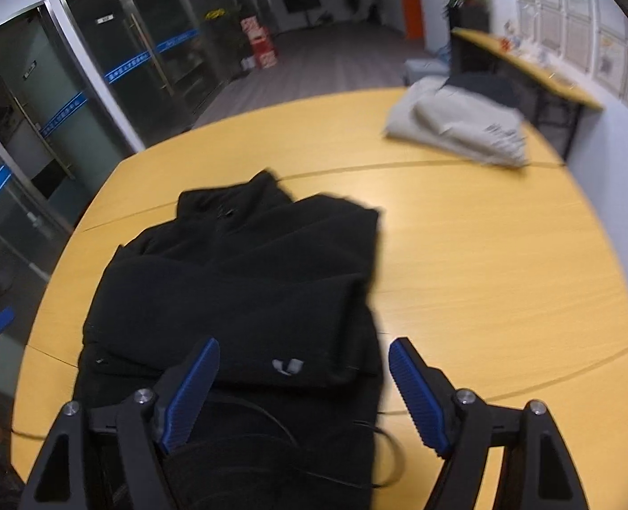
Operator: How far away does the surface at x=175, y=356 sit from the point where this was shot? [millimeters]
Robot: approx. 291 mm
Operator: If I'm looking through this camera, how far away is the black zip jacket at pixel x=242, y=284? [millimeters]
Robot: approx. 344 mm
Operator: the surface at x=327, y=87 further from lens than the surface at x=310, y=187
Return a boolean.
Robot: true
Operator: i need the depth for the folded beige garment at pixel x=461, y=127
[millimeters]
Robot: approx. 422 mm
Operator: The surface at x=292, y=459 and the round yellow table at pixel x=493, y=275: which one is nearer to the camera?
Robot: the surface at x=292, y=459
